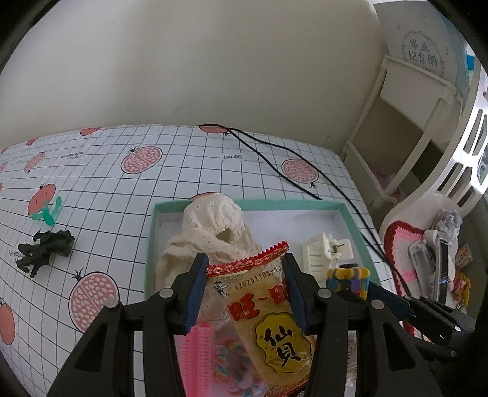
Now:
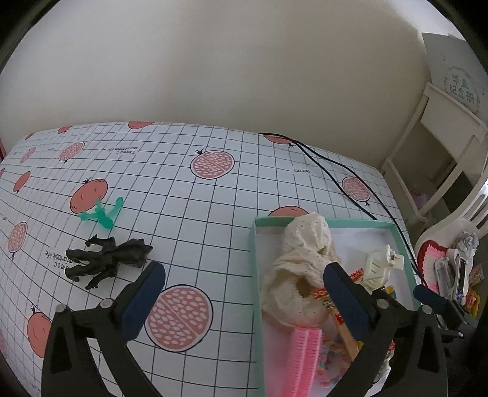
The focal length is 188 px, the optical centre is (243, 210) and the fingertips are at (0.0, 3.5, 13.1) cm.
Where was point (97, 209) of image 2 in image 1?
[44, 209]
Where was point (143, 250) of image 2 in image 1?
[68, 240]
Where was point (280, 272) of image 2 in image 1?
[168, 258]
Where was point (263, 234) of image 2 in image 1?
[172, 221]
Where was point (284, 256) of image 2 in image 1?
[171, 239]
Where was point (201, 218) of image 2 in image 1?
[120, 210]
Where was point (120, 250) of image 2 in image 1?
[51, 240]
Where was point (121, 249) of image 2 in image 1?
[51, 239]
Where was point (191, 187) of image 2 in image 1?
[117, 182]
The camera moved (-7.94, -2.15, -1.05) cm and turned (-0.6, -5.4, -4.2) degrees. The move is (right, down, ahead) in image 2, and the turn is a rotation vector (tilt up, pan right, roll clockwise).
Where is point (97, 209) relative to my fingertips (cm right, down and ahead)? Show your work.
Same point in image 1: (44, 209)
Lens distortion: too large to triangulate
Estimated depth ≈ 17.9 cm
Right of the camera ≈ -17.8 cm
Down from the camera ≈ -0.2 cm
From the fingertips = (right, down, depth) − fingertips = (-17.8, -0.2, 17.9) − (0.0, 3.5, 13.1) = (-17.8, -3.7, 4.8) cm
Is that point where the fingertips would close? no
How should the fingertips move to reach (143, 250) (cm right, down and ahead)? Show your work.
Same point in image 1: (68, 240)
Lens distortion: too large to triangulate
Estimated depth ≈ 15.8 cm
Right of the camera ≈ -9.4 cm
Down from the camera ≈ 3.8 cm
From the fingertips = (right, down, depth) − fingertips = (-9.4, 3.8, 15.8) − (0.0, 3.5, 13.1) = (-9.4, 0.3, 2.7) cm
Is that point where the fingertips would close? no
